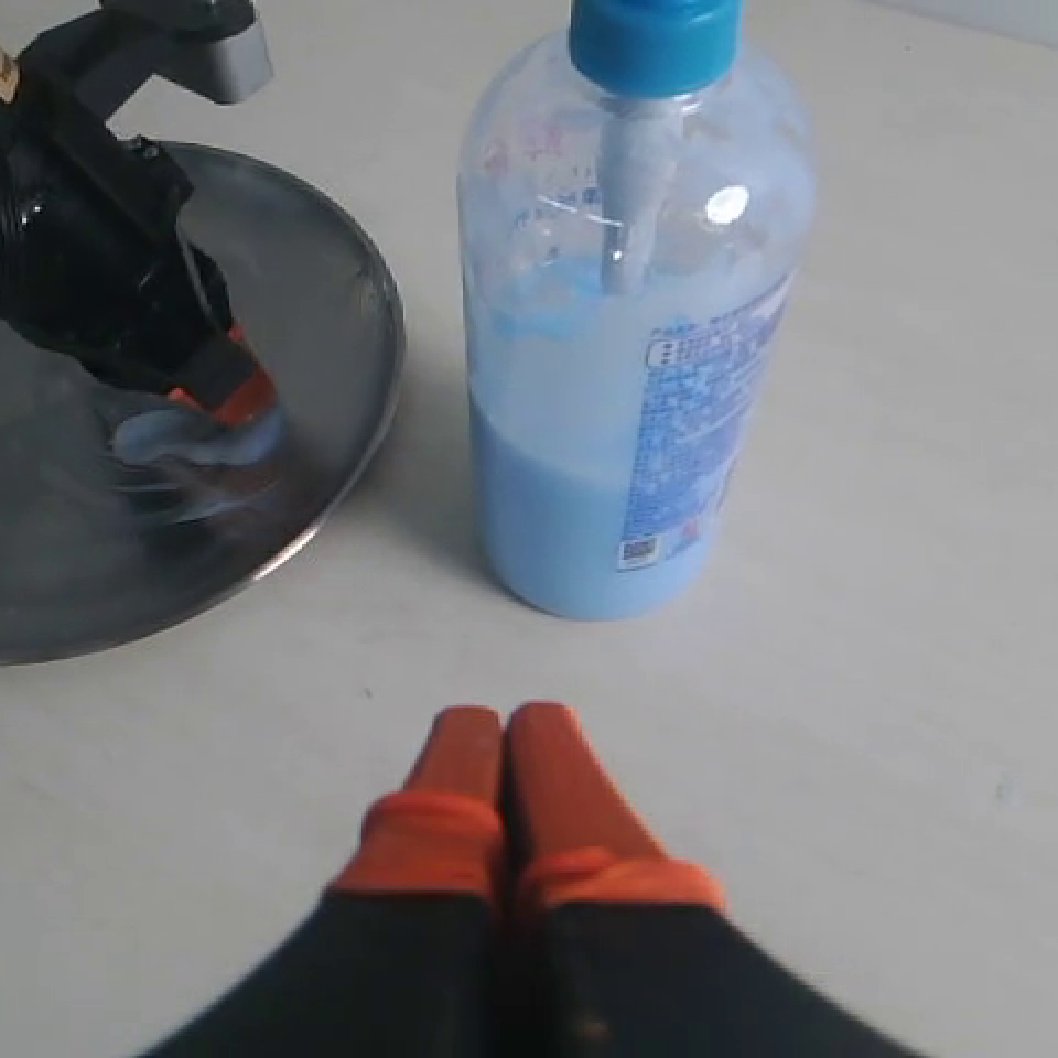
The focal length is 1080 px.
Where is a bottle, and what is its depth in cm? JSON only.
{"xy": [638, 289], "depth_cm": 24.5}
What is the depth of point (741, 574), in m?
0.382
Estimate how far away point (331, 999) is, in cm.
6.7
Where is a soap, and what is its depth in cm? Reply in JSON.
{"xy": [175, 441], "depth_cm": 40.8}
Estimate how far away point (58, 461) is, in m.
0.404
